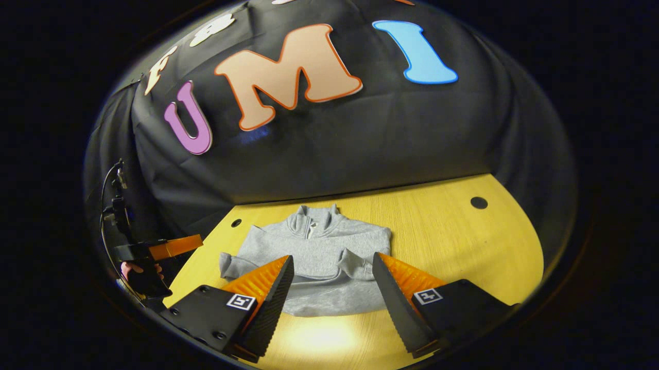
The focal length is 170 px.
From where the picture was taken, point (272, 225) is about 49.9cm away.
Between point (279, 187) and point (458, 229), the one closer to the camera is point (458, 229).
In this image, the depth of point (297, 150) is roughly 47.2cm.
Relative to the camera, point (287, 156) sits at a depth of 48.9cm.
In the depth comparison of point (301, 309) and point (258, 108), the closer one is point (301, 309).
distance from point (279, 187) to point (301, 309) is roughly 44.5cm
